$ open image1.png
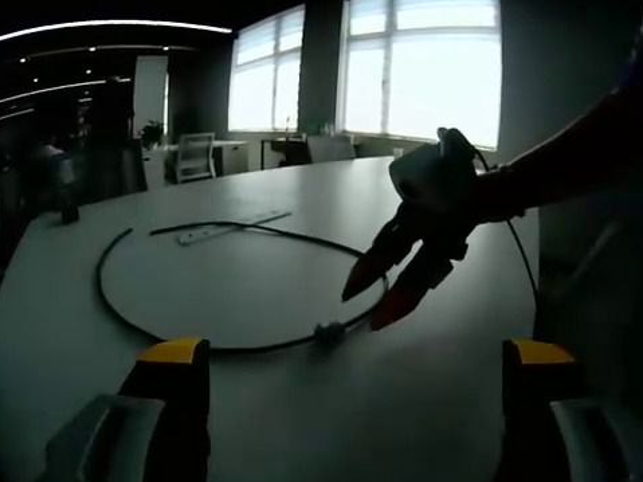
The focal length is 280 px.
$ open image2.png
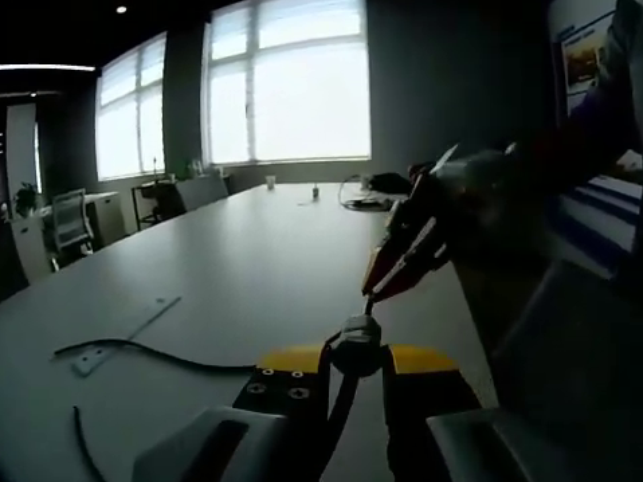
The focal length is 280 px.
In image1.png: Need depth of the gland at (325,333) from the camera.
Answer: Approximately 0.29 m
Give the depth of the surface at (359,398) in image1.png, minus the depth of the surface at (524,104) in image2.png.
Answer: -1.47 m
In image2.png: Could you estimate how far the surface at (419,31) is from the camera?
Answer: Approximately 1.80 m
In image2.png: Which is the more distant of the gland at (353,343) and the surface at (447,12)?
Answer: The surface at (447,12)
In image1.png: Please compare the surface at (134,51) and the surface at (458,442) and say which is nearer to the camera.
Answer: The surface at (458,442)
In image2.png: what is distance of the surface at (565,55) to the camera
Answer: Approximately 1.12 m
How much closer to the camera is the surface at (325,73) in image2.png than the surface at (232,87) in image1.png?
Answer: 2.31 m
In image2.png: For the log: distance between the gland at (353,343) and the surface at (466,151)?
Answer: Approximately 0.21 m
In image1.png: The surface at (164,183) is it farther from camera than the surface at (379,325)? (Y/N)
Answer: Y
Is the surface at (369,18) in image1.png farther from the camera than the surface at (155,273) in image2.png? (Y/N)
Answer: Y
